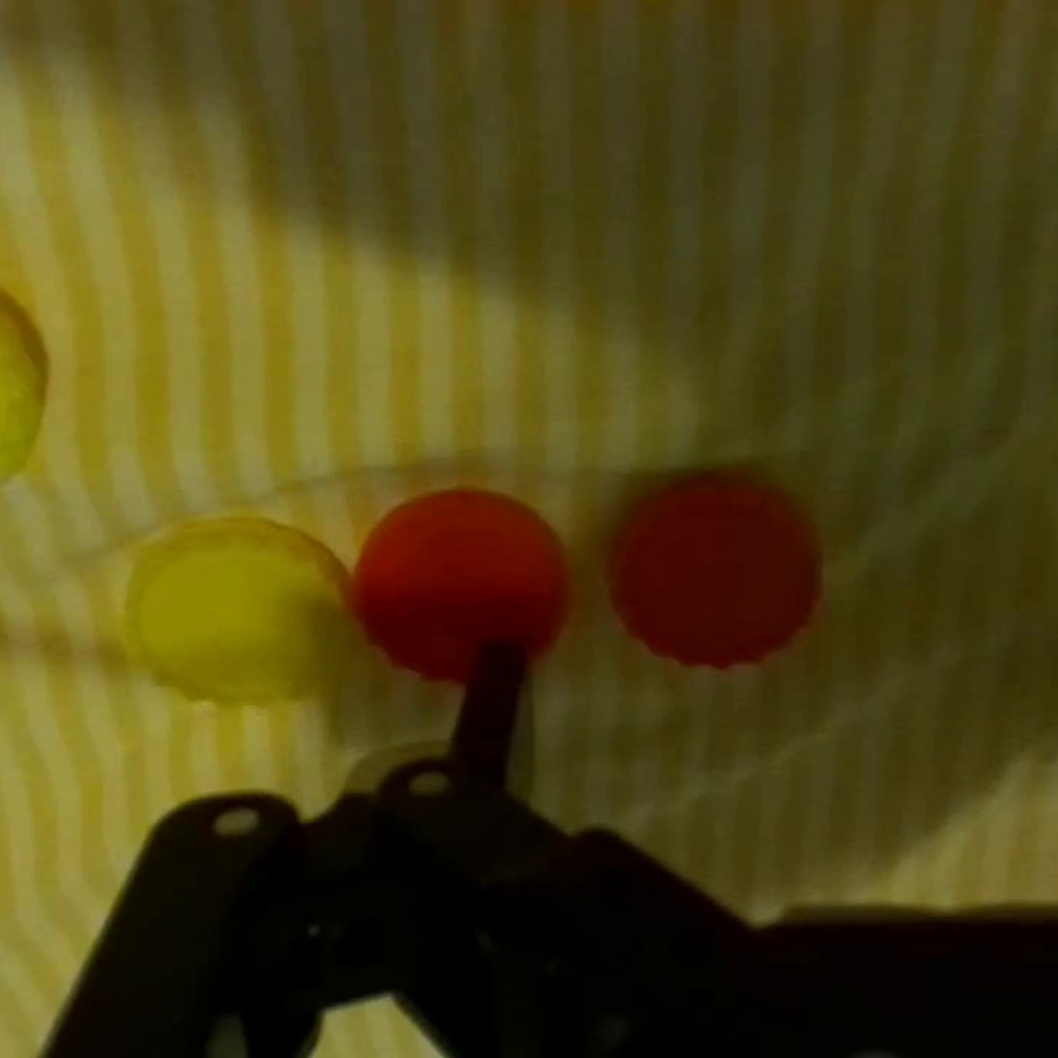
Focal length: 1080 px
### Quick check: width of the shaded red disc at (717, 570)?
Roughly 30 millimeters.

### Where along the depth axis is the shaded red disc at (717, 570), counting from the camera?
Roughly 152 millimeters.

### How far does the brighter orange-red disc at (460, 575) lie from the point of view of this shot?
Roughly 152 millimeters.

